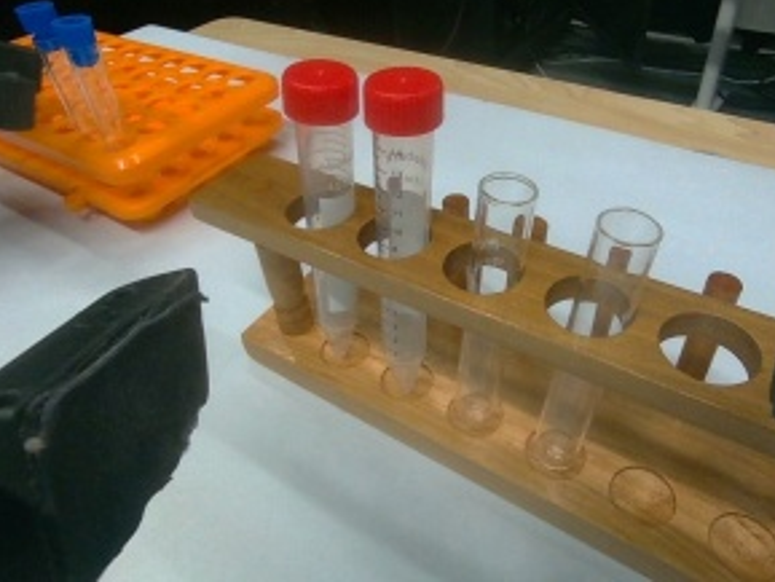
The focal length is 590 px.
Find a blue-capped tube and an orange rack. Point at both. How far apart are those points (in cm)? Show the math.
Blue-capped tube: at (100, 111), depth ≈ 29.2 cm
Orange rack: at (197, 119), depth ≈ 32.8 cm
Offset in the image plane ≈ 3.5 cm
Depth offset = 32.8 - 29.2 = 3.6 cm
Total distance = √(offset in the image plane² + depth offset²) = √(3.5² + 3.6²) = 5.0 cm
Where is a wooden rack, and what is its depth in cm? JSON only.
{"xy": [698, 497], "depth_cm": 18.1}
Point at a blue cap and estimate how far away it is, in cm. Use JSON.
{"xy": [71, 25], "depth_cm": 26.4}
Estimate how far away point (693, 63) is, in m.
1.914
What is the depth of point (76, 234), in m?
0.332
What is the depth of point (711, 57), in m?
1.525
